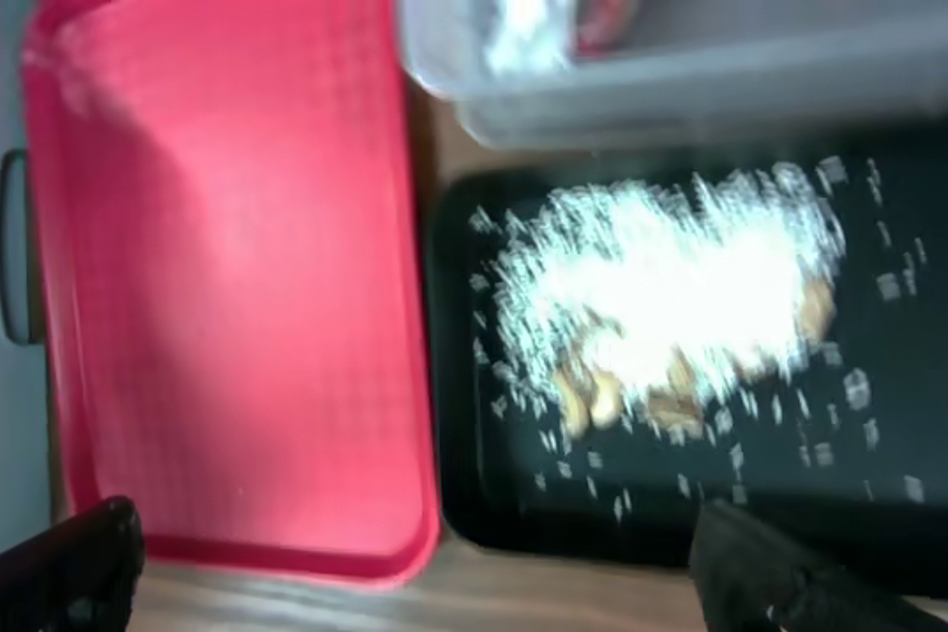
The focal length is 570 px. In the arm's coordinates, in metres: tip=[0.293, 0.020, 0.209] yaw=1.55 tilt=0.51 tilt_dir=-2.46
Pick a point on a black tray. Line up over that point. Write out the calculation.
Black tray: at (910, 544)
Where the gripper would land: (559, 368)
Error right in the picture ≈ 0.150 m
Error up in the picture ≈ -0.069 m
Picture right, in the arm's axes = (cos(yaw), sin(yaw)) = (cos(1.55), sin(1.55)) = (0.021, 1.000)
Picture up, in the arm's axes = (-sin(yaw), cos(yaw)) = (-1.000, 0.021)
Move = error right × picture right + error up × picture up = 0.150 × (0.021, 1.000) + (-0.069) × (-1.000, 0.021) = (0.072, 0.149) m
Goal = tip + move = (0.293, 0.020) + (0.072, 0.149) = (0.365, 0.169) m
Distance to move = √(0.072² + 0.149²) = 0.165 m
Lined up before the move (within 0.02 m)? 0.165 ≥ 0.02, so no
